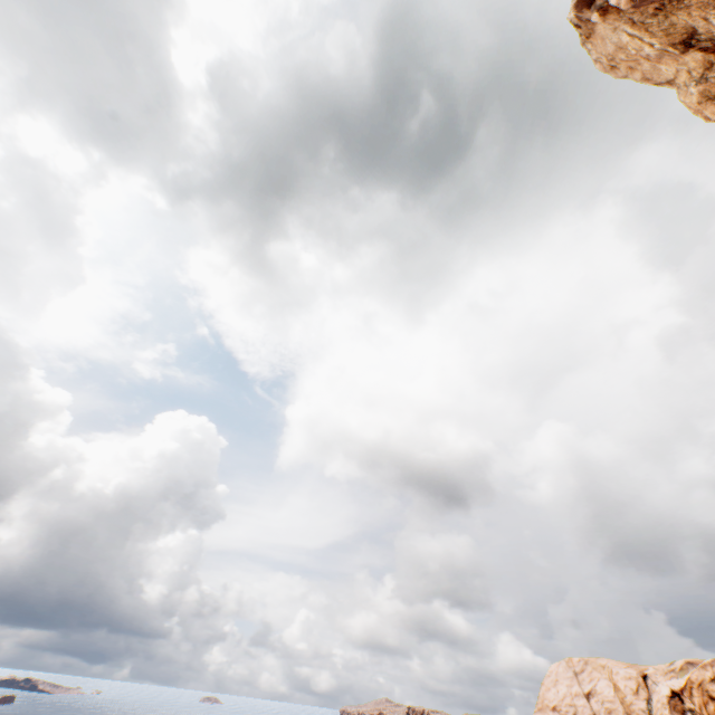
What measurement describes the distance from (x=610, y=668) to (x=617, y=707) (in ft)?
18.4

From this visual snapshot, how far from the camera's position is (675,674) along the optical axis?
59.1 metres

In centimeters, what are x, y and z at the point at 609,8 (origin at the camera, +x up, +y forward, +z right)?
(1404, 1438, 1013)

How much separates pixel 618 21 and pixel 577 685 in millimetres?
104277

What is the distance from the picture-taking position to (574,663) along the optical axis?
76375mm

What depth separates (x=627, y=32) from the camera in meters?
15.2

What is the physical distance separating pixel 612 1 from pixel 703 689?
73376mm

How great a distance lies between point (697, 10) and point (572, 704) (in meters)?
104

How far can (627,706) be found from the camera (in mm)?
62750

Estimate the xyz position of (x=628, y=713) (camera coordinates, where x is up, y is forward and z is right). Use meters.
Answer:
(-61.86, 62.16, 47.10)

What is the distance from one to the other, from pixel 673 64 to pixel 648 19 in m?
2.75

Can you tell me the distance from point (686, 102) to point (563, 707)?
101 meters

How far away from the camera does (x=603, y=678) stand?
69875mm

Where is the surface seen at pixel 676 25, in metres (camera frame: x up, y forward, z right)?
(12.46, 13.41, 11.96)

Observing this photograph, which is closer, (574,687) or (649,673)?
(649,673)

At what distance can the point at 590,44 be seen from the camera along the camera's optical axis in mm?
18203

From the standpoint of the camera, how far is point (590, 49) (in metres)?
18.5

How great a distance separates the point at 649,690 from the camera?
61.3 m

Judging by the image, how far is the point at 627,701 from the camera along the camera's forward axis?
2484 inches
